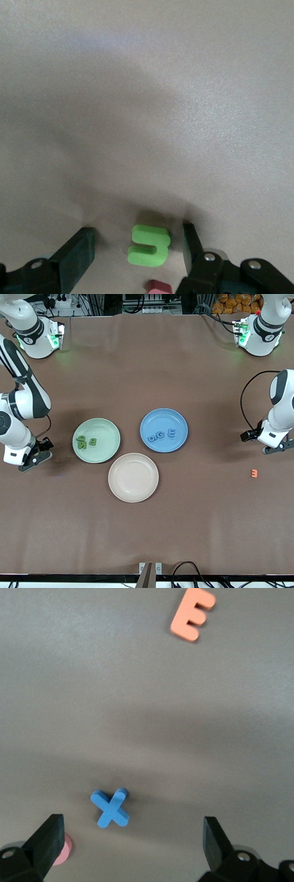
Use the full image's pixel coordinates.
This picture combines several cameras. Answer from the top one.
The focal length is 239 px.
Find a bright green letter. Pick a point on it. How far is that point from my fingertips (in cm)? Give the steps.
Where the fingertips would meet: at (137, 234), depth ≈ 16.4 cm
Bright green letter: at (150, 245), depth ≈ 15.1 cm
Forward = object depth - fingertip depth = 15.1 - 16.4 = -1.3 cm
Right of the fingertips ≈ 0.9 cm
Down from the fingertips ≈ 0.2 cm
Distance = √(forward² + right² + down²) = √((-1.3)² + 0.9² + 0.2²) = 1.6 cm
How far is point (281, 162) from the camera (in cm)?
14.7
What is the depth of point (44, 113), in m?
0.14
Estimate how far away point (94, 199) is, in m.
0.15
